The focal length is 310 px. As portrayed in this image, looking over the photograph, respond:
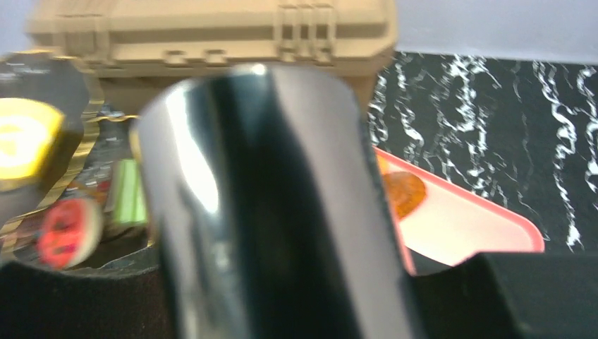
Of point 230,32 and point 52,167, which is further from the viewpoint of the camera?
point 230,32

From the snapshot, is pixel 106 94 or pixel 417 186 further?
pixel 106 94

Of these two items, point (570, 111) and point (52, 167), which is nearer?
point (52, 167)

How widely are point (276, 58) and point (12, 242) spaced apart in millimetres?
331

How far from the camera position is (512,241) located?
39.2cm

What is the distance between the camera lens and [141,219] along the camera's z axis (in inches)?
11.68

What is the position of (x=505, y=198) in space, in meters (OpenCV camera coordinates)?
(0.286, 0.035, 0.420)

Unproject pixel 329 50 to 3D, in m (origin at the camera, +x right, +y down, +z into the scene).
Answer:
(0.031, -0.128, 0.319)

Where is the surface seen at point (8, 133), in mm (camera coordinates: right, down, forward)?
(-195, -26, 203)

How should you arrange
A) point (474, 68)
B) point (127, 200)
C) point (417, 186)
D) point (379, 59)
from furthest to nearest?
point (474, 68) → point (417, 186) → point (379, 59) → point (127, 200)

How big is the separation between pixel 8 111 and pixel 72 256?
14.8 cm

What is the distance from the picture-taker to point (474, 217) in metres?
0.410

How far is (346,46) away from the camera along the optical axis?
318 mm

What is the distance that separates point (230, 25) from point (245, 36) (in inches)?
0.74

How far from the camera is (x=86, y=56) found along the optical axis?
0.360m

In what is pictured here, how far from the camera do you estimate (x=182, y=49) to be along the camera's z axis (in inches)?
13.67

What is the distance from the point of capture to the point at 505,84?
0.498m

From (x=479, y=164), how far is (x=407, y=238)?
158 mm

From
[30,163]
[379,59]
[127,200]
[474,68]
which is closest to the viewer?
[30,163]

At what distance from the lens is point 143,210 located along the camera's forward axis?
299 mm

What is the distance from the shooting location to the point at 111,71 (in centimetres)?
37.6

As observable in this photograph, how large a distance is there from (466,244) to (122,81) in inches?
20.21

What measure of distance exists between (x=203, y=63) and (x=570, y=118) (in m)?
0.534
